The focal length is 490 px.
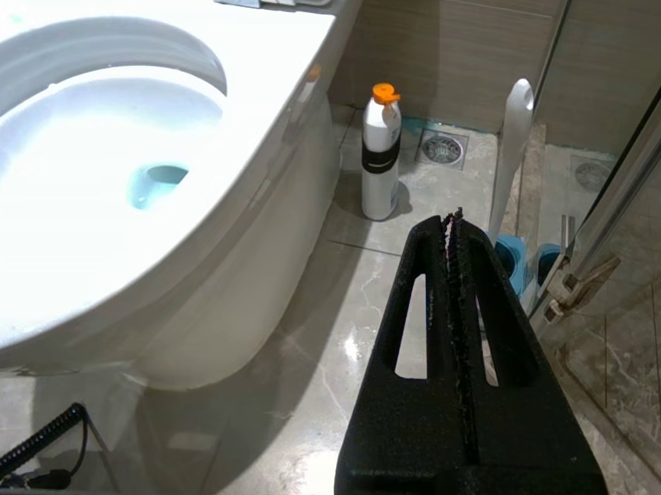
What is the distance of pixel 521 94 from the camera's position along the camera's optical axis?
1.432ft

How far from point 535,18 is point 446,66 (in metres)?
0.187

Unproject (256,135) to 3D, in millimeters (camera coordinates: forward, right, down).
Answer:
(481, -67, -105)

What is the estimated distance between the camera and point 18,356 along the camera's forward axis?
15.16 inches

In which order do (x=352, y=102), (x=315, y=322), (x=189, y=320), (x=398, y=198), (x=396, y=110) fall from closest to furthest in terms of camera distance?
(x=189, y=320)
(x=396, y=110)
(x=315, y=322)
(x=398, y=198)
(x=352, y=102)

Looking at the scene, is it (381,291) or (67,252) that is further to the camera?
(381,291)

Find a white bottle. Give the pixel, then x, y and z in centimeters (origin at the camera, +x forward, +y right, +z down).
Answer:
(381,161), at (79.3, 8.3, -13.7)

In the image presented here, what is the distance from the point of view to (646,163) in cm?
31.1

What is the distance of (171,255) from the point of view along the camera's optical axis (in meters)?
0.412

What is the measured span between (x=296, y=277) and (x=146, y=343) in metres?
0.330

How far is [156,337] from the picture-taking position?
0.533m

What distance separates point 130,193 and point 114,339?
29.8cm

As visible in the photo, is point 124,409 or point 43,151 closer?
point 43,151

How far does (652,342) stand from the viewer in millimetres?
735

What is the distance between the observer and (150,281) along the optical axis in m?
0.409

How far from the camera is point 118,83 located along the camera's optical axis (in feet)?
2.121

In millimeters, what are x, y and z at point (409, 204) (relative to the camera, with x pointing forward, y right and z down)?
(936, 152, -81)

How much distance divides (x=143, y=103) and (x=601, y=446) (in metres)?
0.757
